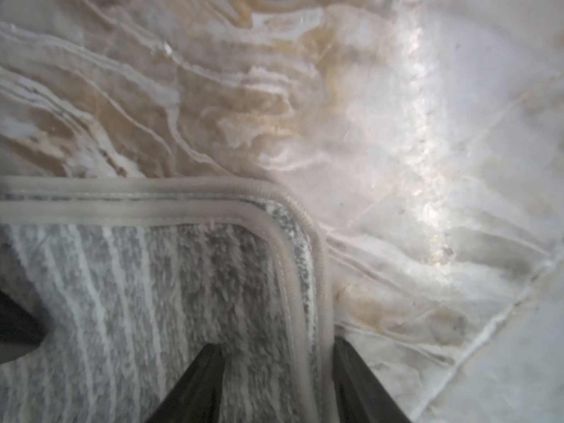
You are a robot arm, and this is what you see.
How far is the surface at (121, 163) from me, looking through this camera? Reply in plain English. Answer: The surface at (121, 163) appears at a camera distance of 8.8cm.
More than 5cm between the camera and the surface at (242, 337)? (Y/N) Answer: Y
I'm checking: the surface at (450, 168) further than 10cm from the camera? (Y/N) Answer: N
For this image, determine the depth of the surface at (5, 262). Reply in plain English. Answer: The surface at (5, 262) sits 10.1cm from the camera.
